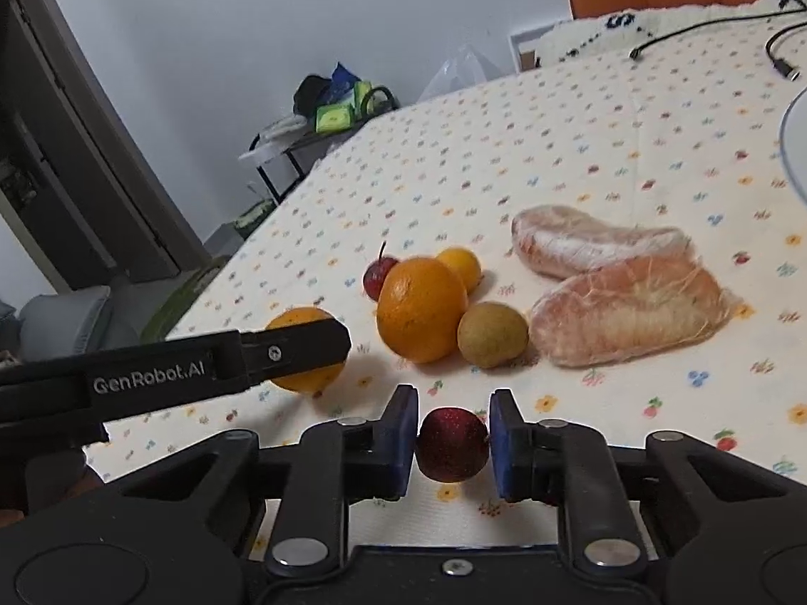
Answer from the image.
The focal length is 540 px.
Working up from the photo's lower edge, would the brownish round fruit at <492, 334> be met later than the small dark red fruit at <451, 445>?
yes
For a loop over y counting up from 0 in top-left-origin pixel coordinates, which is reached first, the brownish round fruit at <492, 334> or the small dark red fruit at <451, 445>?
the brownish round fruit
